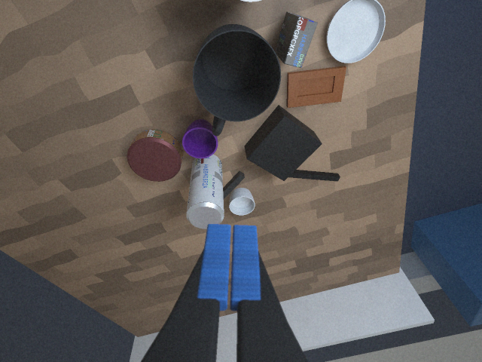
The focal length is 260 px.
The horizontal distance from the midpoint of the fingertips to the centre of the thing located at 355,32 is 18.5 centimetres.
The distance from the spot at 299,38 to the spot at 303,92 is 10.8 centimetres.
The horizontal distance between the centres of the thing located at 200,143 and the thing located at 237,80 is 11.9 centimetres.
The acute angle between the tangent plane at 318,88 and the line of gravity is 90°.
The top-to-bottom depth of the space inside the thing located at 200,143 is 4.0 centimetres.
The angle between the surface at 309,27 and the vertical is 90°.
